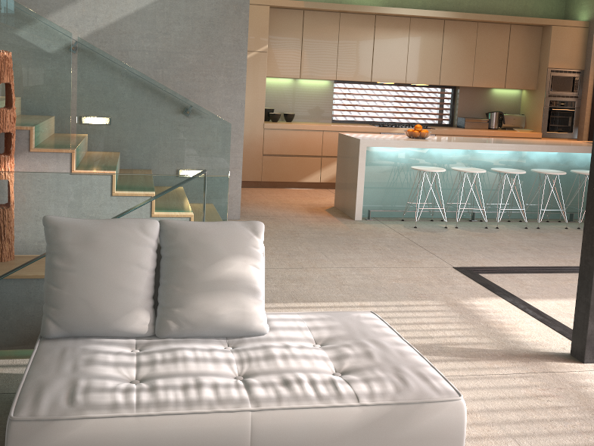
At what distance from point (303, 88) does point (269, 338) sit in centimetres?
717

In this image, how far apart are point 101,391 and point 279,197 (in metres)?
6.37

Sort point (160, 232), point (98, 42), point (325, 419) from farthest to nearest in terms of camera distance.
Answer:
point (98, 42) > point (160, 232) > point (325, 419)

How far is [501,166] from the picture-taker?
7.92 meters

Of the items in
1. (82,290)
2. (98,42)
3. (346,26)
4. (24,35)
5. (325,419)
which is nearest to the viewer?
(325,419)

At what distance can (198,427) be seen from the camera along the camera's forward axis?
7.48ft

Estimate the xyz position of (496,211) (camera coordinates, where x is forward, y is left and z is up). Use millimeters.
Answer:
(7872, -2303, 140)

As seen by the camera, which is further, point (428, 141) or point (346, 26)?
point (346, 26)

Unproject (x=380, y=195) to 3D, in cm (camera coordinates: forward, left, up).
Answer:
(764, -94, 31)

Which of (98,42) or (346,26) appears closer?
(98,42)

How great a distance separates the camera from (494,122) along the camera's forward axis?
10.2m

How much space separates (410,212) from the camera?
7774 mm

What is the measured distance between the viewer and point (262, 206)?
7.95m

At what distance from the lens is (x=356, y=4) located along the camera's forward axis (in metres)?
9.60

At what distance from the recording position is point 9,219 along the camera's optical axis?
331 cm

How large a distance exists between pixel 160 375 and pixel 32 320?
1.27m

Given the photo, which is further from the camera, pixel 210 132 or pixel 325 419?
pixel 210 132

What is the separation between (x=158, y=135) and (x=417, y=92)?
581 cm

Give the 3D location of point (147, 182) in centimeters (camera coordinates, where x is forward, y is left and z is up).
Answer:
(343, 78, 21)

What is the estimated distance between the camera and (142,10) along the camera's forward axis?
6.45 metres

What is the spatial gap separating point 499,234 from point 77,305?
17.6 ft

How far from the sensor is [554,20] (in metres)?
9.70

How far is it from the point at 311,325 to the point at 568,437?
4.00ft
